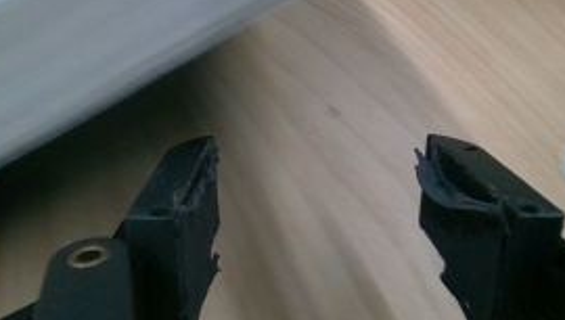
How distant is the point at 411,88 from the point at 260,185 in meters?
0.065

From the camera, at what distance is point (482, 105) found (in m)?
0.157

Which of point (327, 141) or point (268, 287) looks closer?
point (268, 287)

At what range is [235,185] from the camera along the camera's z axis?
0.464 ft

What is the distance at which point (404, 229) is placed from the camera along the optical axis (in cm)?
13.4

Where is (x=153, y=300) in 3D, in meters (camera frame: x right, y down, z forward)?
(-0.020, 0.022, 0.072)

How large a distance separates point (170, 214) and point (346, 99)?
101 millimetres

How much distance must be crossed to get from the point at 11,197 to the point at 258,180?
7.6 cm

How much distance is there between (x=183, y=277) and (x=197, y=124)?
88 mm

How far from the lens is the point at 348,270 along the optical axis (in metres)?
0.128

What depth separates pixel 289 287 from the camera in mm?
125

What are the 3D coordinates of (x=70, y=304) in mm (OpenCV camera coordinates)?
(-26, 18, 57)

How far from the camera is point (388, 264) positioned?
129mm

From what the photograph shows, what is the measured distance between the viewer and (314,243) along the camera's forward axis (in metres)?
0.132

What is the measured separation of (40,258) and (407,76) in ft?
0.434

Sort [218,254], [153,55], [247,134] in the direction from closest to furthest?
[153,55] → [218,254] → [247,134]

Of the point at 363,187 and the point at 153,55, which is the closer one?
the point at 153,55

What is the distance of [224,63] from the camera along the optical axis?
16.7cm

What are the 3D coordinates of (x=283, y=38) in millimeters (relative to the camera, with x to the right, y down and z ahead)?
(0, -47, 174)

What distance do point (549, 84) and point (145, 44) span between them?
14.1 cm

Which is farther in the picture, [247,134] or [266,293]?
[247,134]

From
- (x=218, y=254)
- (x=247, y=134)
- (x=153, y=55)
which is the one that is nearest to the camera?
(x=153, y=55)

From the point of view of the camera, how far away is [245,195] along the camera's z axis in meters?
0.139
